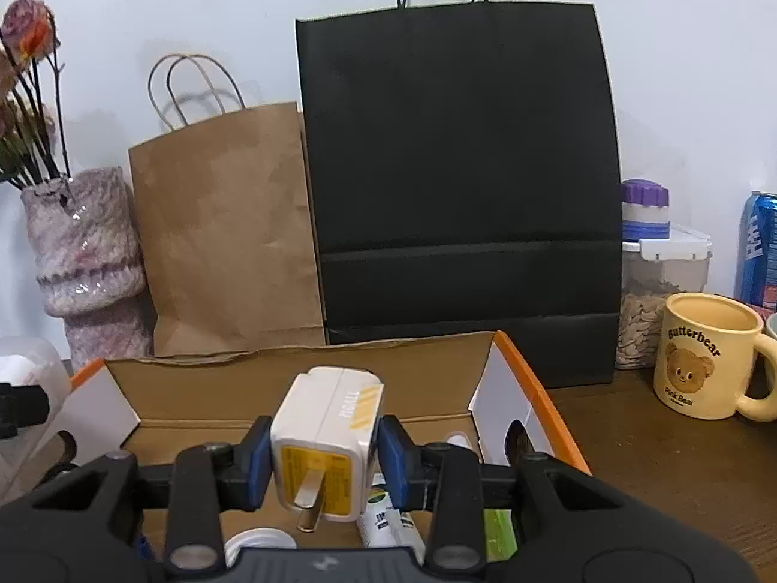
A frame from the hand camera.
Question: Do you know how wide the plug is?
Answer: approx. 0.030 meters

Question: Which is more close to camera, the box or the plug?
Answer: the plug

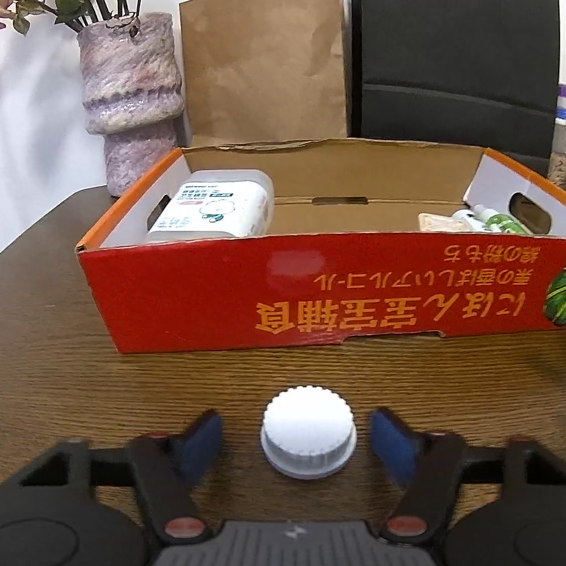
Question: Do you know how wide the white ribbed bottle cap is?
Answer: approx. 0.039 meters

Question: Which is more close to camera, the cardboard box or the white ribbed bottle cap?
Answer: the white ribbed bottle cap

